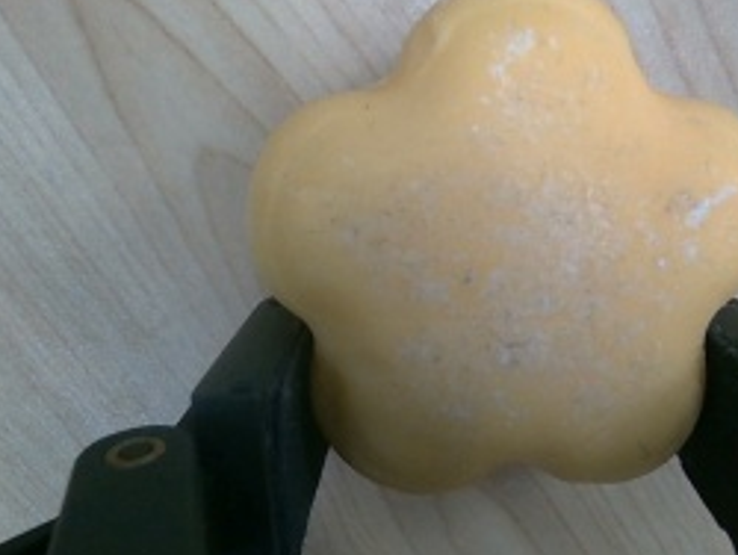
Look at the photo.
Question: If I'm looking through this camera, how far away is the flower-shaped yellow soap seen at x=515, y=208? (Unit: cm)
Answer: 6.7 centimetres

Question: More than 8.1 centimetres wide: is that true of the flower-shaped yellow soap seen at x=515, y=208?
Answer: no

